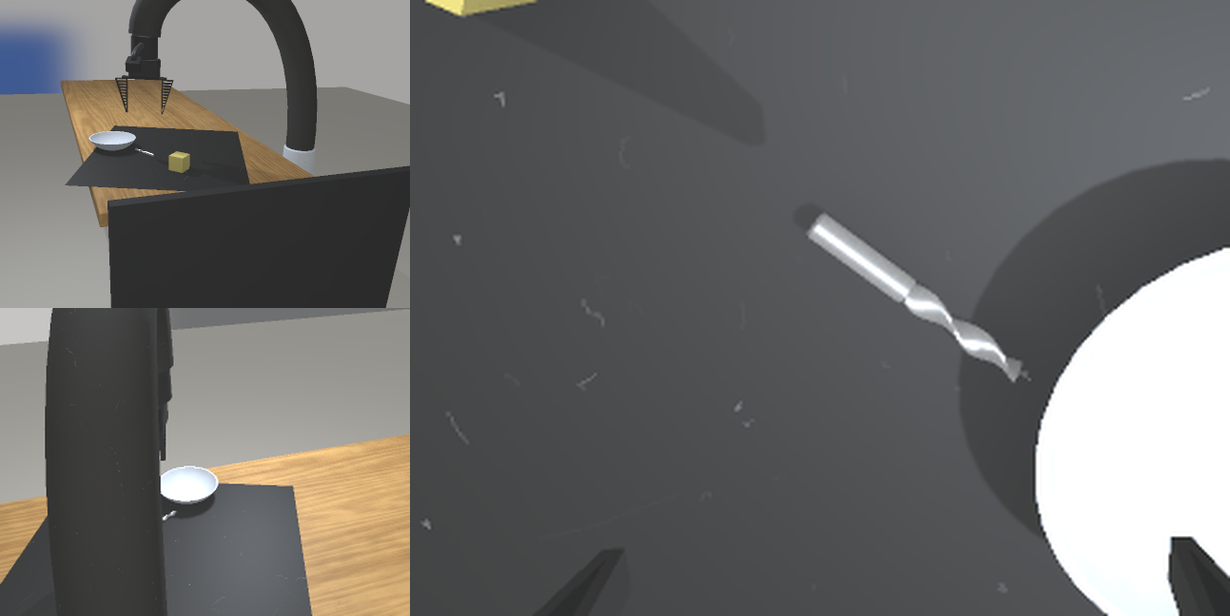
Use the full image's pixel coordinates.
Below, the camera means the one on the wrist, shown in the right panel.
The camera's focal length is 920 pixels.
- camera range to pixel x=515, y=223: 25.9 cm
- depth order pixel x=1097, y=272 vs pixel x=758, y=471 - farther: pixel x=758, y=471
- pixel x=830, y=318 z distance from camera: 25.8 cm
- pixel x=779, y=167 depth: 24.3 cm
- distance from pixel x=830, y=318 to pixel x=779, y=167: 4.4 cm
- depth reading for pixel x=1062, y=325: 25.0 cm
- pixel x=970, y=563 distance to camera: 28.5 cm
